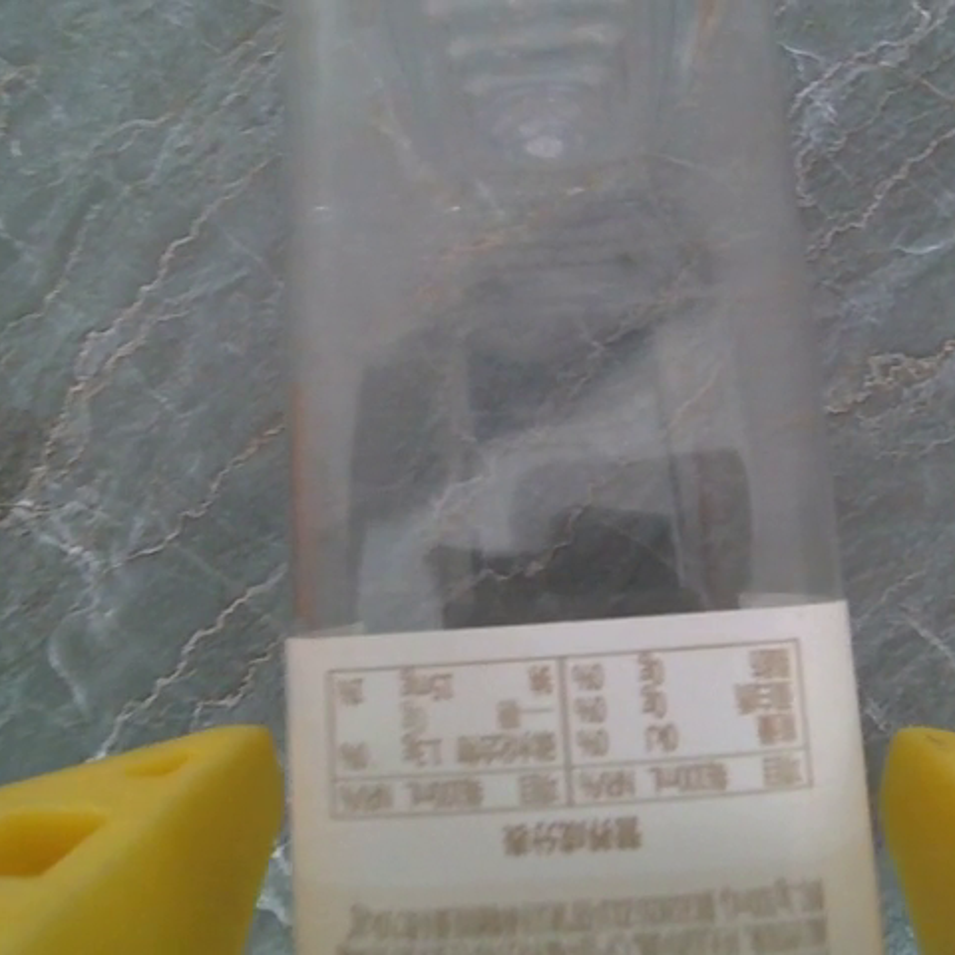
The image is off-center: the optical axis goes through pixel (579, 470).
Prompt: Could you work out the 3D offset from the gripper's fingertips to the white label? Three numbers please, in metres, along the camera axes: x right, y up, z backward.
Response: (0.002, 0.013, 0.038)

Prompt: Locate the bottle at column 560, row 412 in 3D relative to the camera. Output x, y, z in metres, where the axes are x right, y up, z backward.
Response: (-0.003, 0.009, -0.125)

